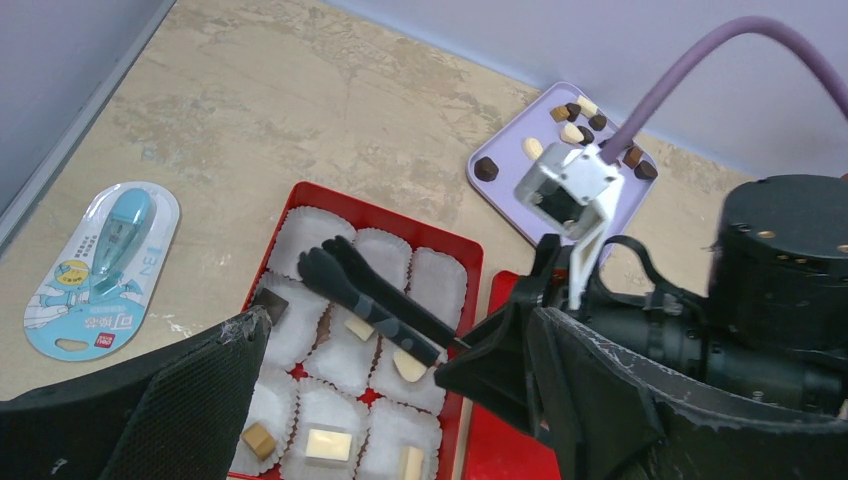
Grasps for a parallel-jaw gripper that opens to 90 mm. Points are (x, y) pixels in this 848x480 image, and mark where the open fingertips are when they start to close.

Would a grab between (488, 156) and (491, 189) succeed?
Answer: Yes

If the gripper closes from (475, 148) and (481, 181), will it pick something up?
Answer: No

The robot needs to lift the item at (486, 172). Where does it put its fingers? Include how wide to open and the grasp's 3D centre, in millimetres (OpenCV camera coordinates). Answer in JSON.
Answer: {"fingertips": [[483, 152], [488, 192]], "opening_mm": 64, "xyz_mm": [73, -95, 563]}

